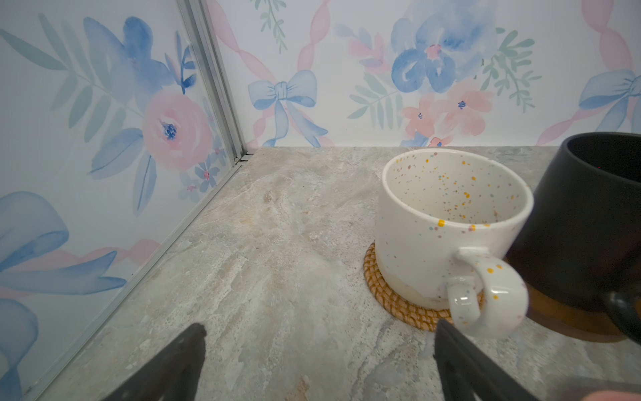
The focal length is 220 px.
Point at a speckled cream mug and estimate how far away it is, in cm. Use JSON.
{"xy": [455, 202], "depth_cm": 19.4}
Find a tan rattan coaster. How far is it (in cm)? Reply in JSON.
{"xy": [421, 318], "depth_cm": 17.9}
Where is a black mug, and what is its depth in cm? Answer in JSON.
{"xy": [575, 251], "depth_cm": 15.2}
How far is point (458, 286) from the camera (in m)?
0.132
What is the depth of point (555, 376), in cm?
14.8
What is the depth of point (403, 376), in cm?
15.7
